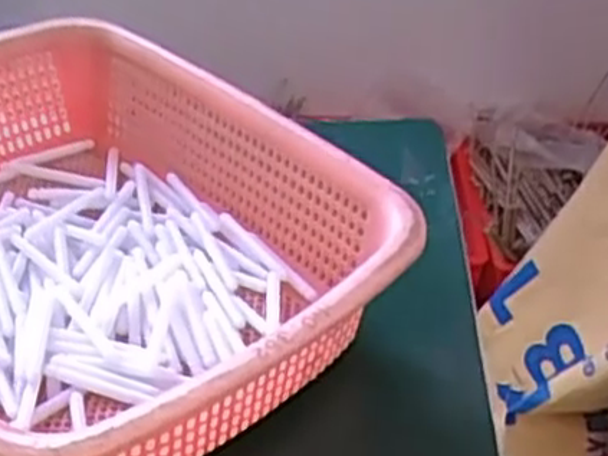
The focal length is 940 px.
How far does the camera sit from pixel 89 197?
512 mm

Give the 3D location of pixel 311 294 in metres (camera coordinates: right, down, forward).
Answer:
(0.003, 0.033, 0.467)

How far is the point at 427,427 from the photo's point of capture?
0.418 metres

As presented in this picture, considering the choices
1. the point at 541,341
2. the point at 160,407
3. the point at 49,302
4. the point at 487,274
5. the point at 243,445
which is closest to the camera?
the point at 160,407

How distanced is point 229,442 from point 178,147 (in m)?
0.190

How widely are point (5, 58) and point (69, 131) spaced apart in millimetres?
58

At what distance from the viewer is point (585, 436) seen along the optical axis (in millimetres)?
1148

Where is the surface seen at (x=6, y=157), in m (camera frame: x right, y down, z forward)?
(-0.173, -0.041, 0.537)

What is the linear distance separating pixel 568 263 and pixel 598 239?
0.159 feet

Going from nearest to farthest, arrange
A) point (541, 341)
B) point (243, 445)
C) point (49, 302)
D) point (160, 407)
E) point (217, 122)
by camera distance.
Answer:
point (160, 407)
point (243, 445)
point (49, 302)
point (217, 122)
point (541, 341)

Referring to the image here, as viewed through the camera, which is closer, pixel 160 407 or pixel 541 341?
pixel 160 407

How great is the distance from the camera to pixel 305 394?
412 millimetres

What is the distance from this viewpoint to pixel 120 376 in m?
0.412

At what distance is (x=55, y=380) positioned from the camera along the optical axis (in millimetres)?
410

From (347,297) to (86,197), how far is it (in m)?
0.205

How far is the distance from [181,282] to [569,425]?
2.632 feet

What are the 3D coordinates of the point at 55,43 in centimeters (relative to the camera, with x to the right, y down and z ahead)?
(-14.1, -10.4, 52.8)

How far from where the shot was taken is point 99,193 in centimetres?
51.2

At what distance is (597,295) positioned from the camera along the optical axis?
1.228 metres

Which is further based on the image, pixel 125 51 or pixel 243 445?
pixel 125 51

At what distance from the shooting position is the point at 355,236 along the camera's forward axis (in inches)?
17.42

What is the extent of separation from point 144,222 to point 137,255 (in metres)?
0.026

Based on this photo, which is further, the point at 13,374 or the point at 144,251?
the point at 144,251
